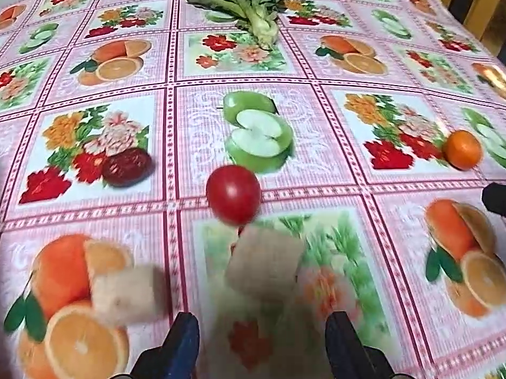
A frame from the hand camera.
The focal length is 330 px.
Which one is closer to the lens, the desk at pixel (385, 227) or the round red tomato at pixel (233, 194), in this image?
The round red tomato is closest.
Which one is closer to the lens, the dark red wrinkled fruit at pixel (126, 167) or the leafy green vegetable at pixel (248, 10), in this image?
The dark red wrinkled fruit is closest.
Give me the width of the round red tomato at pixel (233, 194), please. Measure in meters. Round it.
My estimate is 0.03 meters.
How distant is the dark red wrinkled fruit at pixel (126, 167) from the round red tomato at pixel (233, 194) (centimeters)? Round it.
My estimate is 7 centimeters.
